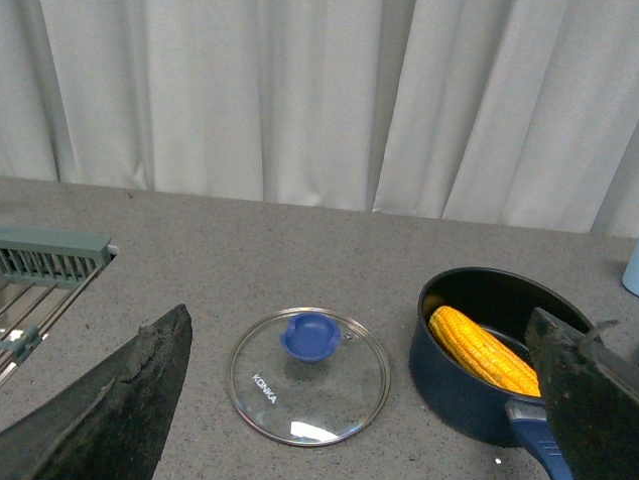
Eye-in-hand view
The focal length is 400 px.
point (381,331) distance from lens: 48.1 cm
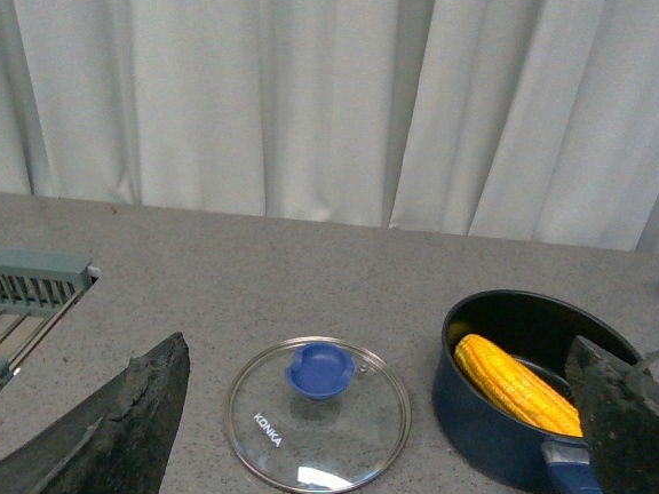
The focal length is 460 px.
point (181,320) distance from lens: 51.6 cm
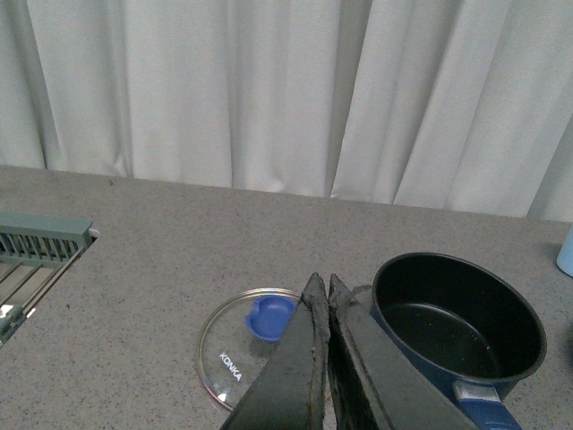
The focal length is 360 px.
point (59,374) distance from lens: 36.7 cm
